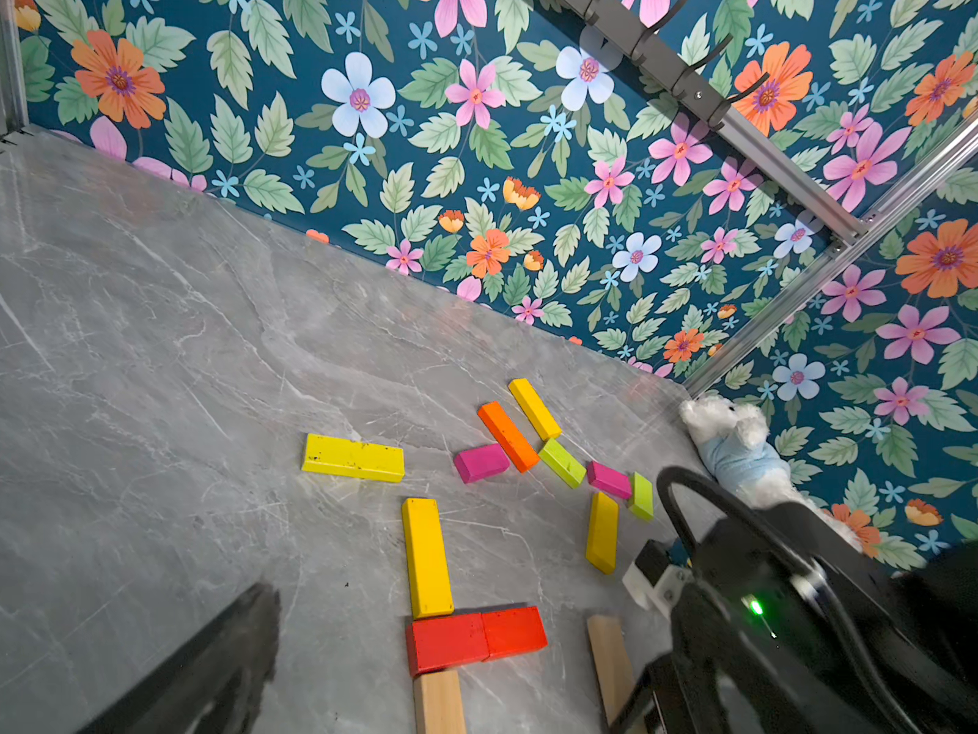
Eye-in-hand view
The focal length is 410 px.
For alignment with the held block seen at x=612, y=661, the direction of travel is right.
The approach depth from the fingertips to the held block seen at x=612, y=661 is about 0.152 m.
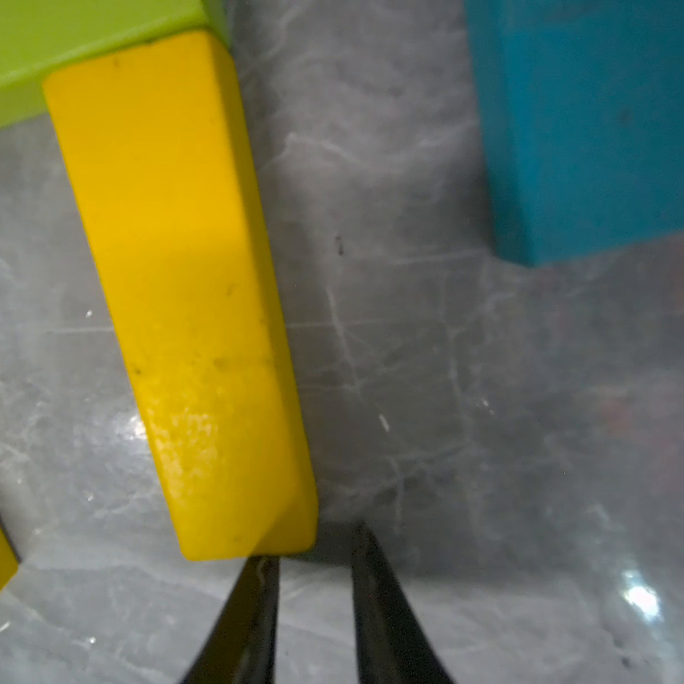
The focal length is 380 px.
For alignment with the yellow leg bar seen at x=177, y=308, the direction of travel is left.
